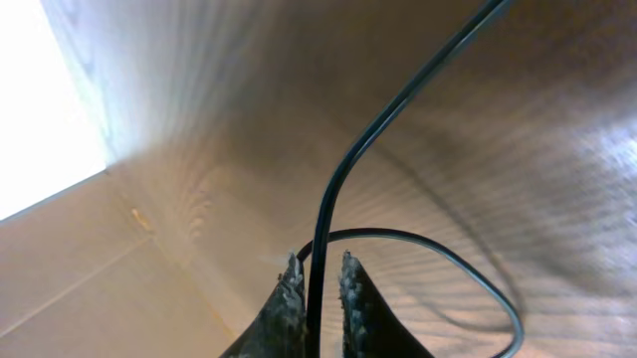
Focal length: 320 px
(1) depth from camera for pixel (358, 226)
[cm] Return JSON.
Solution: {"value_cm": 17.9}
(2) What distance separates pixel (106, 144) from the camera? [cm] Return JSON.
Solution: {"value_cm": 61.0}
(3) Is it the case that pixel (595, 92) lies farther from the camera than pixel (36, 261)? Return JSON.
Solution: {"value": false}
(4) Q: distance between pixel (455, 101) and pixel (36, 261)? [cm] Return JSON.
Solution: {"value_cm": 94.8}
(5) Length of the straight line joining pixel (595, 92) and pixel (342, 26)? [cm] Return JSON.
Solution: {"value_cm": 8.0}
